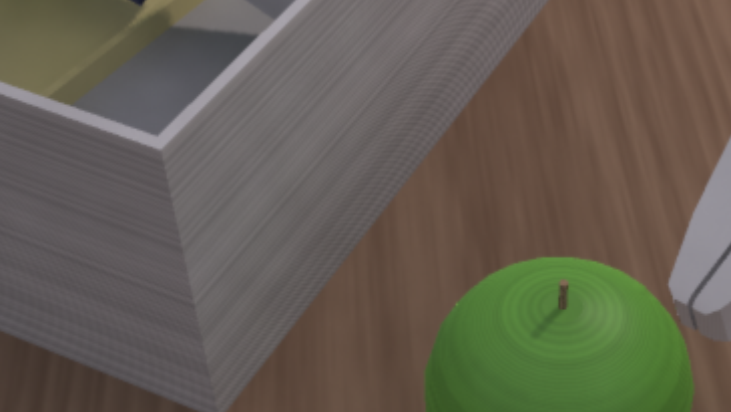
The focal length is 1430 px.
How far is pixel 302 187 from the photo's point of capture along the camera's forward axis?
1.596 feet

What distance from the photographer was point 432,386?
425mm

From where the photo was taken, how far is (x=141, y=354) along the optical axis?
0.484 meters

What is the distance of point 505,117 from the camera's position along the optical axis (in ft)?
1.929

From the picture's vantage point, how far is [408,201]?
556 millimetres

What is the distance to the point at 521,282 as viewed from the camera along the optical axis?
0.422m

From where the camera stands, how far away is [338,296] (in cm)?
52.3
